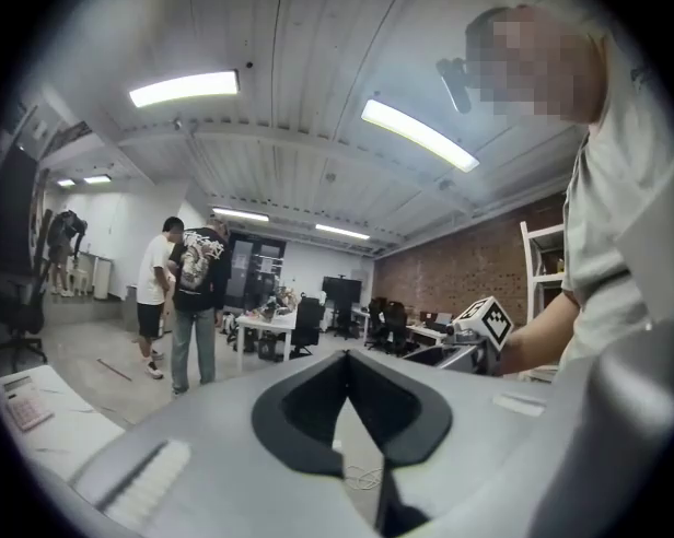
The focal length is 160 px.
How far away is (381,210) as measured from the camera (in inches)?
122.57

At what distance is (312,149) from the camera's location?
1.615 metres

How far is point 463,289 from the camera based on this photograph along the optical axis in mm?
2295

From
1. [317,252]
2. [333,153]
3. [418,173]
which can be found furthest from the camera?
[317,252]

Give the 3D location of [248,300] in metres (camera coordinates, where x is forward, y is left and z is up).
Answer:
(1.768, 1.019, -0.358)

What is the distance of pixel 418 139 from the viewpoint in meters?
1.109

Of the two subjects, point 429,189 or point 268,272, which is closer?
point 429,189

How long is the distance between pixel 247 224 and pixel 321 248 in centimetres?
222.3

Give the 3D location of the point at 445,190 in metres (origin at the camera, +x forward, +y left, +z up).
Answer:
(2.050, -1.603, 1.168)

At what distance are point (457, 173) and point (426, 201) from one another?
837mm

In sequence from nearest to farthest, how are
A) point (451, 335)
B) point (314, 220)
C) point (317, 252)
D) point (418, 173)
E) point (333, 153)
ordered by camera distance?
point (451, 335)
point (333, 153)
point (418, 173)
point (314, 220)
point (317, 252)

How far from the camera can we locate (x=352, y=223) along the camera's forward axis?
385.3 cm

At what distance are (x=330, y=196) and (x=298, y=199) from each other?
68.9 cm

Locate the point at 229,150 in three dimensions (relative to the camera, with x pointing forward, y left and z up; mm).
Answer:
(1808, 1524, 1680)

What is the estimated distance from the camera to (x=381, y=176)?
2188 millimetres

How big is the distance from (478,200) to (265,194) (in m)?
3.817

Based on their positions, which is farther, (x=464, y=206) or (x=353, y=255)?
(x=353, y=255)

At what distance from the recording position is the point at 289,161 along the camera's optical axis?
206.6cm

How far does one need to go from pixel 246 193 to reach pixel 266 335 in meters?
2.847

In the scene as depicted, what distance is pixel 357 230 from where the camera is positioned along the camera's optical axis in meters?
3.865

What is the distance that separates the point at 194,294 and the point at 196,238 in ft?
1.516

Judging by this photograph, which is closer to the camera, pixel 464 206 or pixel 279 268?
pixel 464 206

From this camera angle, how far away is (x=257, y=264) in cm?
454.6
